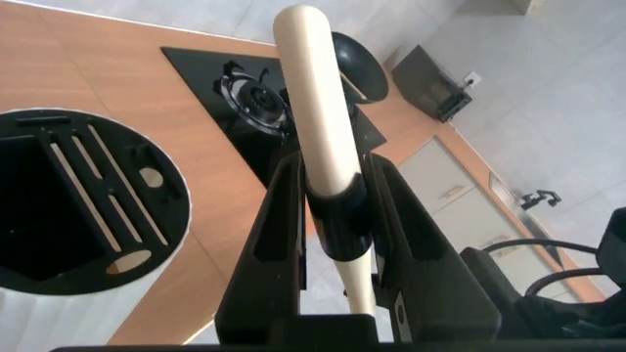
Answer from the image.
depth at the point at (93, 161) (millimetres): 222
depth at the point at (152, 152) (millimetres): 258
depth at the point at (163, 204) (millimetres): 236
depth at the point at (601, 77) (millimetres): 1442
depth at the point at (520, 48) (millimetres): 1574
depth at the point at (160, 230) (millimetres): 222
depth reading for the point at (82, 29) (millimetres): 514
the point at (520, 48) to the point at (93, 161) straight line (millimetres): 1917
